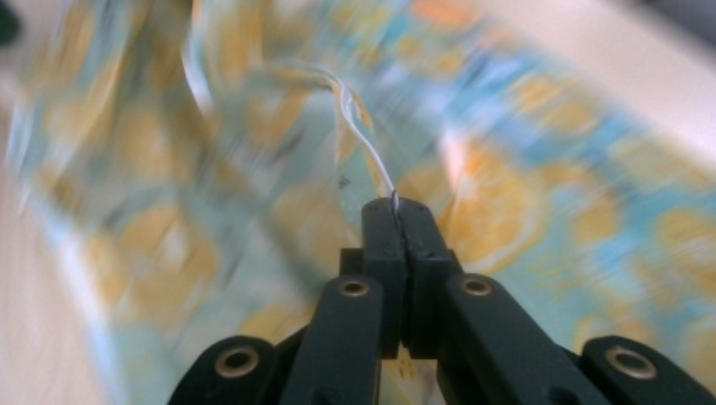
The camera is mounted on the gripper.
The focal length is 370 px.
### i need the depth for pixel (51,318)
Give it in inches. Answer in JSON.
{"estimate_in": 7.7}

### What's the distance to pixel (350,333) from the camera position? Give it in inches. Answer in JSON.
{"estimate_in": 2.3}

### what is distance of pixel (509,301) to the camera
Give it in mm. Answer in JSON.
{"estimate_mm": 65}

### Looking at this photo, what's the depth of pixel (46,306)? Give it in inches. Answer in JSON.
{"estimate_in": 7.8}

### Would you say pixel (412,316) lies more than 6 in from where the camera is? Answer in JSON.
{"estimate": false}

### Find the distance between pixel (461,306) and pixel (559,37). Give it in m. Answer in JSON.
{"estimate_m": 0.362}

